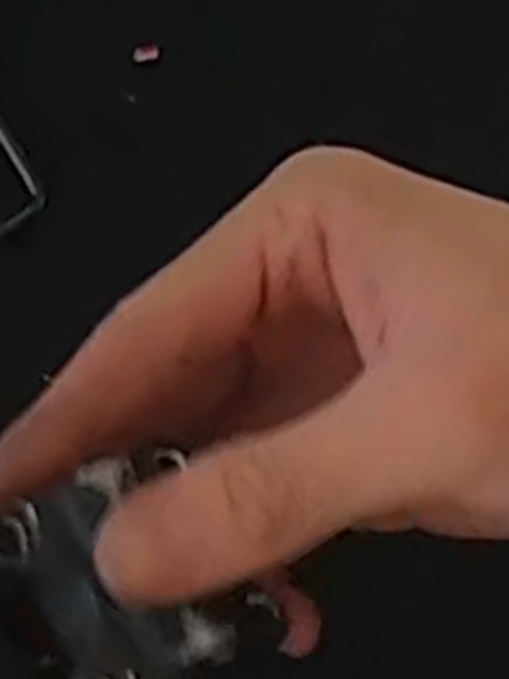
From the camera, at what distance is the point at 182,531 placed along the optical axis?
0.186 m

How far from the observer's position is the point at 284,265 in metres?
0.217

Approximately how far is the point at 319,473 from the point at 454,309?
0.034 m

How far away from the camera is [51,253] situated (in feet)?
1.144

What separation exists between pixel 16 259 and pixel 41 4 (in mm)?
88

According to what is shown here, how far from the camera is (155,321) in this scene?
211mm

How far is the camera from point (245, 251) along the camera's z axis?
21.5 centimetres

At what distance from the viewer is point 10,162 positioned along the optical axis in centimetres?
36.0

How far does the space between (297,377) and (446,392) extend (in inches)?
2.32

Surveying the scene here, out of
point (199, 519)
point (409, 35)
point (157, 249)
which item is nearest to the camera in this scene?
point (199, 519)

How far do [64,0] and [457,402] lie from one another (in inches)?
9.61

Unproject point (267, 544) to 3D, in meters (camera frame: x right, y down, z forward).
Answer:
(0.002, 0.032, 0.190)

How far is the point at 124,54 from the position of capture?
378 millimetres

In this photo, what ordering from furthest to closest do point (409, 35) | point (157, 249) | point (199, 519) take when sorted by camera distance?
point (409, 35)
point (157, 249)
point (199, 519)

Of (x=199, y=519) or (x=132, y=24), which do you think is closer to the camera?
(x=199, y=519)

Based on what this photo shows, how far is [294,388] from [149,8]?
0.593ft

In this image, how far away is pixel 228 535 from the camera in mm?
187

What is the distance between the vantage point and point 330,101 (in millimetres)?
379

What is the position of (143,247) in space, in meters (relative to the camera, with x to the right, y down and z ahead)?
(-0.032, -0.026, 0.353)

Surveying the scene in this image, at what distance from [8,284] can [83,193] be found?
35 millimetres

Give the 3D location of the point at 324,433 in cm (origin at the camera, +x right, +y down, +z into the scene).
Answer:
(1.1, 1.5, 19.4)

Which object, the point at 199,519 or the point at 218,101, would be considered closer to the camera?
the point at 199,519
